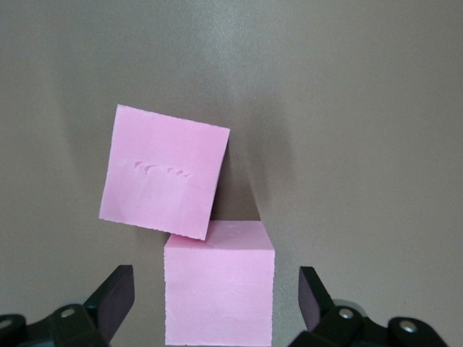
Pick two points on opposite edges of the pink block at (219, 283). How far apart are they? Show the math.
True size ~ 6.0 cm
Edge pixels: (166, 283), (272, 283)
Apparent size = 272 - 166 = 106 px
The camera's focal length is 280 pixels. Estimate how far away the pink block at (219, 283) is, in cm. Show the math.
Depth = focal length * true size / apparent size = 280 * 6.0 / 106 = 15.8 cm
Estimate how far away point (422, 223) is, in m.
0.220
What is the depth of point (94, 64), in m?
0.200
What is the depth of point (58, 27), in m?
0.197
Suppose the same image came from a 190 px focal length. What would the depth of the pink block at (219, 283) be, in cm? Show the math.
Depth = focal length * true size / apparent size = 190 * 6.0 / 106 = 10.8 cm
